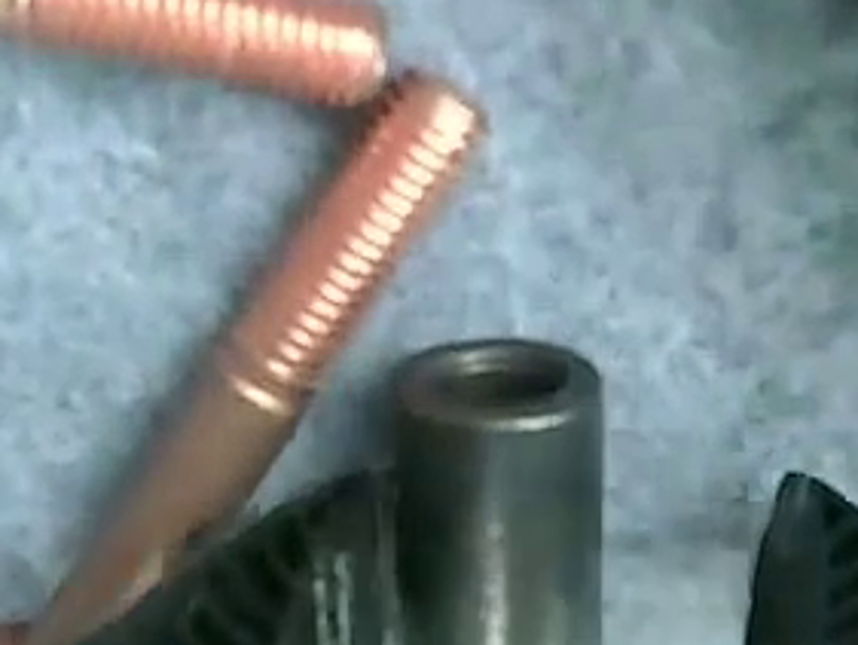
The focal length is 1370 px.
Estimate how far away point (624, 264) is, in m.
0.12
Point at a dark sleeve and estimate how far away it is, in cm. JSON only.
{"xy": [493, 567], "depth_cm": 10.7}
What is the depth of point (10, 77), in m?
0.11
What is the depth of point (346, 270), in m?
0.11
